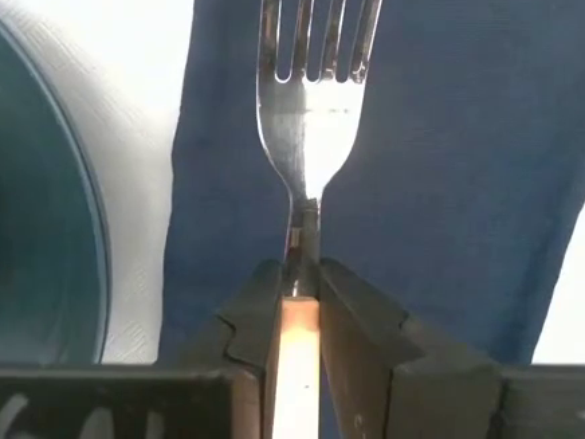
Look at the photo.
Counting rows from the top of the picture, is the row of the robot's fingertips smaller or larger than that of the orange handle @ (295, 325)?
Smaller
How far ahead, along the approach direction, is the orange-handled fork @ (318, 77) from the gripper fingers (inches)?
Around 0.5 inches
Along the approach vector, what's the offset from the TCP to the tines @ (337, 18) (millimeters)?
Around 20 millimeters
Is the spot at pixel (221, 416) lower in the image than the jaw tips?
Yes
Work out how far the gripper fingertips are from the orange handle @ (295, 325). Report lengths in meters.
Around 0.019 meters
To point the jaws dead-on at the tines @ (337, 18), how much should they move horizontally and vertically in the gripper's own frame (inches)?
Right: 0.4 inches and up: 2.4 inches
